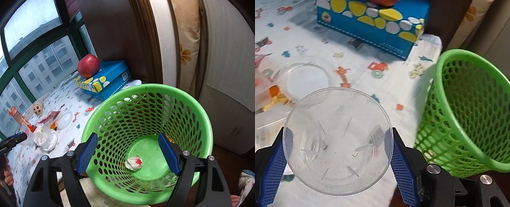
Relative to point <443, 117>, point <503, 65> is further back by 14.2 in.
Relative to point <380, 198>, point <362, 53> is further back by 5.6 in.
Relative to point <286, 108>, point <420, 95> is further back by 4.7 in.
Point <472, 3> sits 24.4 in from the camera.
